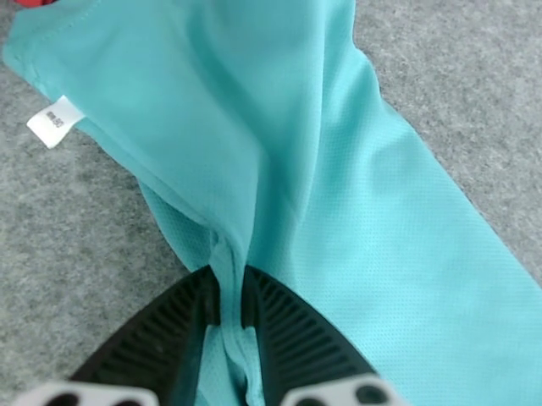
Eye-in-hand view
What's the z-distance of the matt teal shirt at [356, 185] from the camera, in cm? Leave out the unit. 14.7
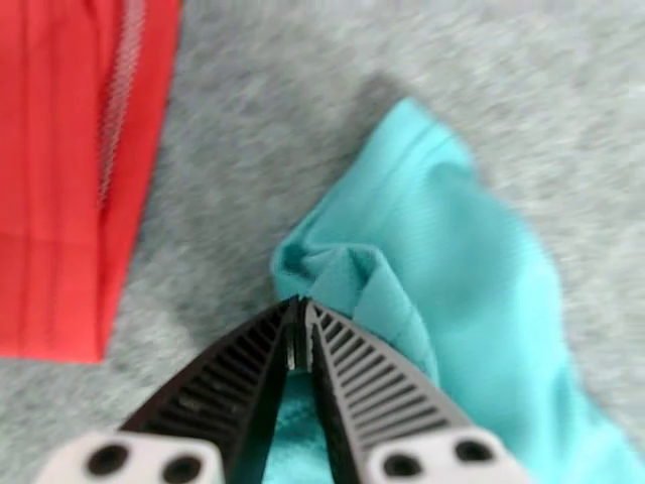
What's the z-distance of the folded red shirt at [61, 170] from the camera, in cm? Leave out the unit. 13.2
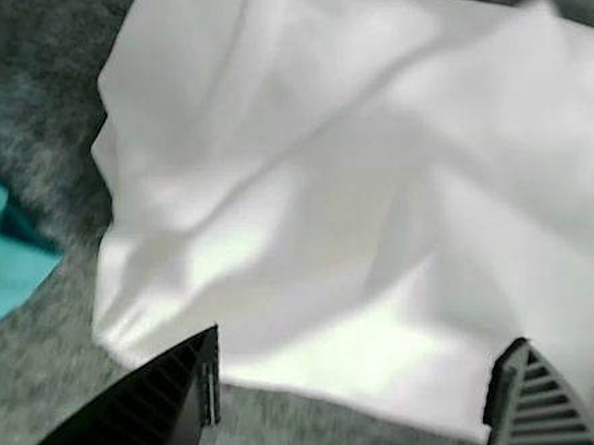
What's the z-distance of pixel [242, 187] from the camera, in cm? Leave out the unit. 12.6
